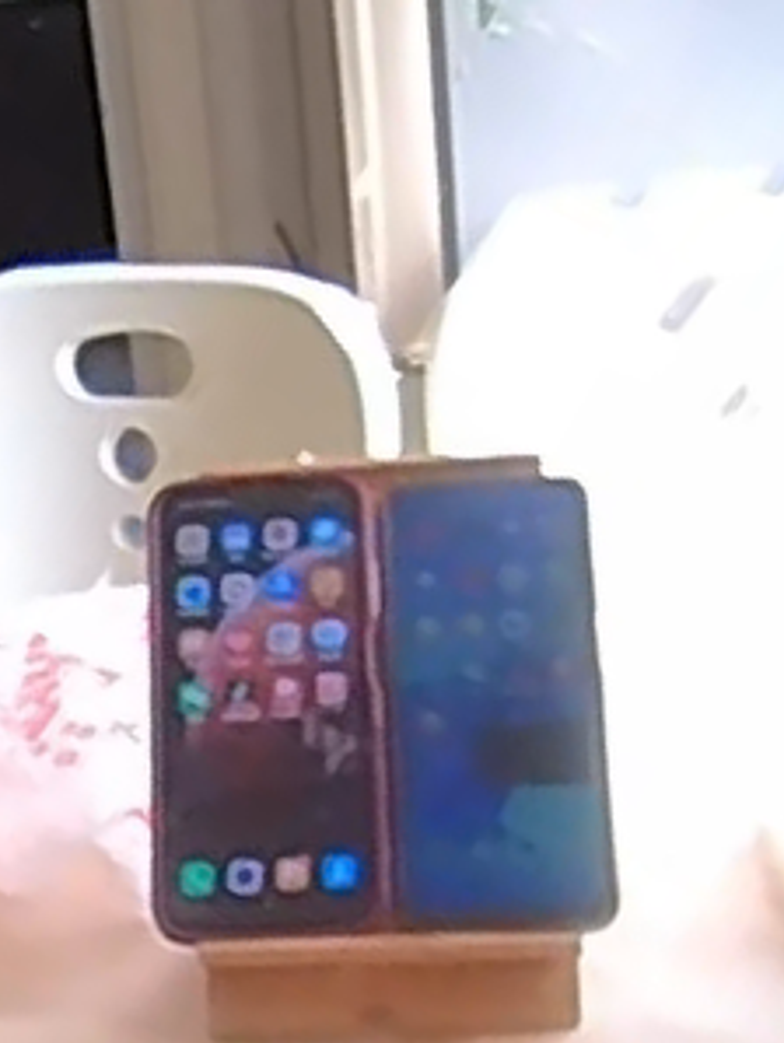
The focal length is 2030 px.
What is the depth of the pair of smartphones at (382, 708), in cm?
69.9
